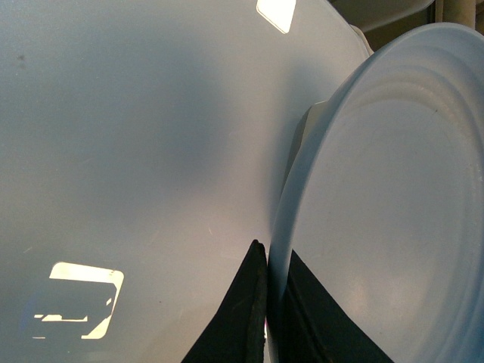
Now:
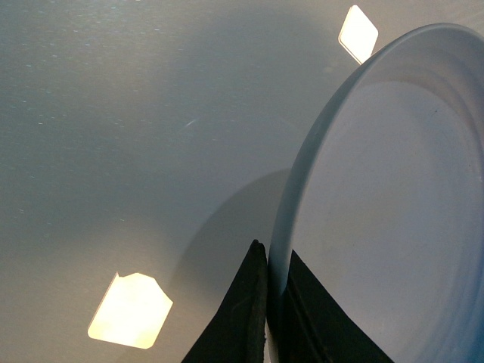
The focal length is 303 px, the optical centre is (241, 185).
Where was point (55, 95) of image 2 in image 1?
out of view
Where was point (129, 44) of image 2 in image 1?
out of view
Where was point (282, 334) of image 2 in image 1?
on the gripper
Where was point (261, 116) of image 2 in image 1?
out of view
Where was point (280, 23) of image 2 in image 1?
out of view
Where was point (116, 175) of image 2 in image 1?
out of view
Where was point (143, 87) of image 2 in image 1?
out of view
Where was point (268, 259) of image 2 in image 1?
on the gripper
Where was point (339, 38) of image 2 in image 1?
out of view
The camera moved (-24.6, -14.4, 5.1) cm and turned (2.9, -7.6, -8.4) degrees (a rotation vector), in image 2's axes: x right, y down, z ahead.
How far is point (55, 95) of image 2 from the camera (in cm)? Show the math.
Same point in image 1: out of view, so can't triangulate
Depth by eye ≈ 13.2 cm
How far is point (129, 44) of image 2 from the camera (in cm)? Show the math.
Same point in image 1: out of view, so can't triangulate
Depth by eye ≈ 14.9 cm
